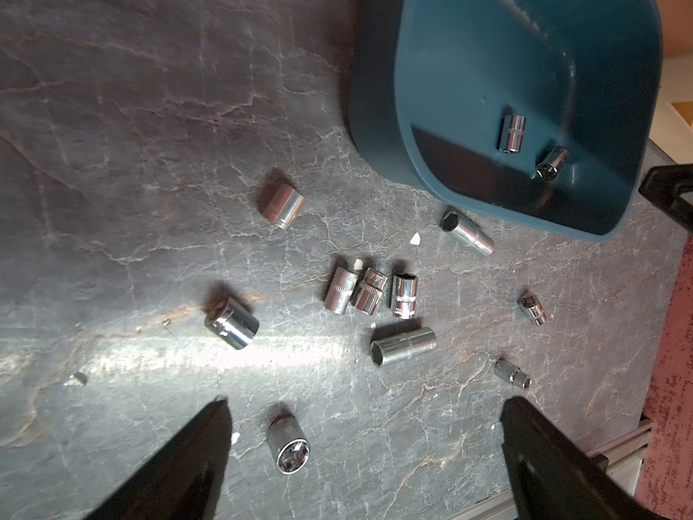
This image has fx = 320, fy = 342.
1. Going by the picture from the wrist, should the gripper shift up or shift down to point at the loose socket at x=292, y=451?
Down
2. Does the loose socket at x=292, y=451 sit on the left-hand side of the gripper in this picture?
Yes
